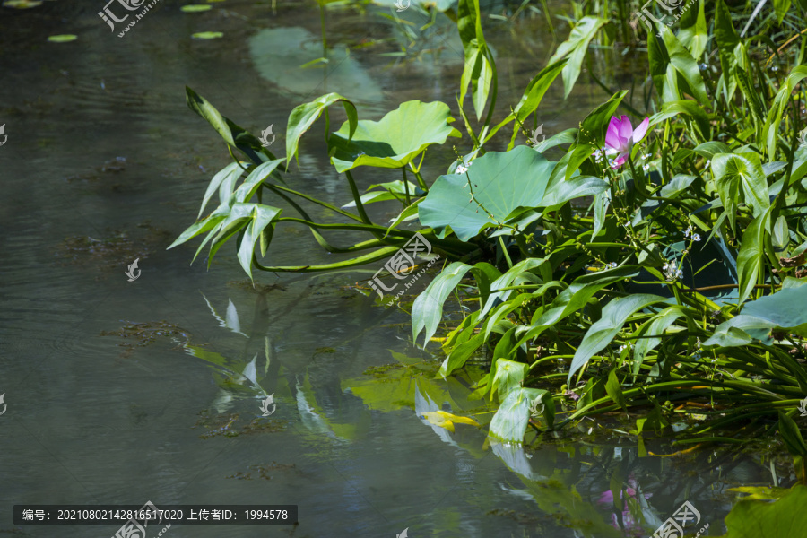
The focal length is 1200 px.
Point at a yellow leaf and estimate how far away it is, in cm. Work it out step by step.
Pixel: (446, 420)
Opposite edges: (420, 413), (478, 424)
Size in the image = sqrt((478 - 420)**2 + (424 - 413)**2) = 59 px
Real size ~ 12.0 cm
Distance from the camera = focal length * real size / size in the image = 1200 * 12.0 / 59 = 244.1 cm
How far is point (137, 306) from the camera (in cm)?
293.0
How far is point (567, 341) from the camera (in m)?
2.604
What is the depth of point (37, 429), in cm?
246.4
